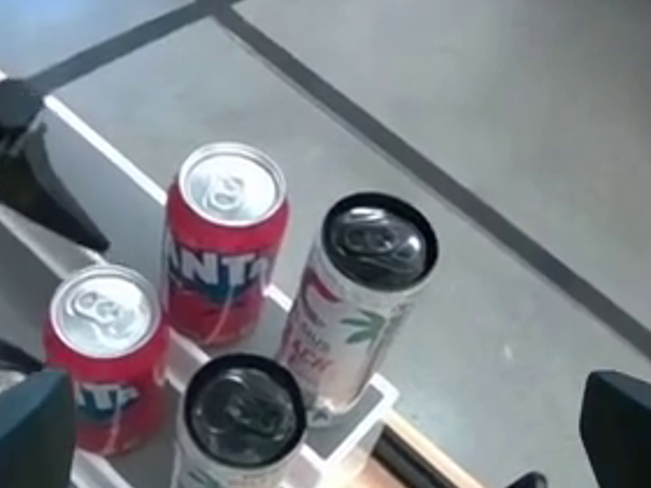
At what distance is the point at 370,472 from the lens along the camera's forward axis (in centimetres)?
56.3

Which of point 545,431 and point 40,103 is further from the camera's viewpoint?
point 545,431

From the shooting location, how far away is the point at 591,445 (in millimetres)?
108

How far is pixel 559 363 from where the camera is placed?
1.712 metres

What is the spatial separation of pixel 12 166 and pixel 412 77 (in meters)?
1.865

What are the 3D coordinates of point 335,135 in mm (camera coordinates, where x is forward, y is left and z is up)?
(1980, -24, 276)

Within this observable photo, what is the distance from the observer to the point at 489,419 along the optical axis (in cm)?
158.4

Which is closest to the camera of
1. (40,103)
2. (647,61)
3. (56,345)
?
(56,345)

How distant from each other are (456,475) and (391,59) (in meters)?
1.790

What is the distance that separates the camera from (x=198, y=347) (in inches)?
18.45

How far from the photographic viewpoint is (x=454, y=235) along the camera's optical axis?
6.125 feet

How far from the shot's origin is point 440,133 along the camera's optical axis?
6.792 feet

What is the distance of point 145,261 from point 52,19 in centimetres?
175.2

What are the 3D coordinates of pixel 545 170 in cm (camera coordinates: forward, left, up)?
(207.7, -58.3, 19.3)

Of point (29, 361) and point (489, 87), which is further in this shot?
point (489, 87)

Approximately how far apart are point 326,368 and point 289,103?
1683 millimetres

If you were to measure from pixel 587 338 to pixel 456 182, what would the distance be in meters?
0.502

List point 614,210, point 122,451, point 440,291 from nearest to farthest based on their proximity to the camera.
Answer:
point 122,451 < point 440,291 < point 614,210

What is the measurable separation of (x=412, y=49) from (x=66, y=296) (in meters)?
2.005

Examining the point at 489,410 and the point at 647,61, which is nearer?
the point at 489,410

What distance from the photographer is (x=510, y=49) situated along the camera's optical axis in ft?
7.745

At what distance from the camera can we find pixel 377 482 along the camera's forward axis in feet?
1.834

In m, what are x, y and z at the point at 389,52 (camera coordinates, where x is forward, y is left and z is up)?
(2.227, -0.180, 0.549)
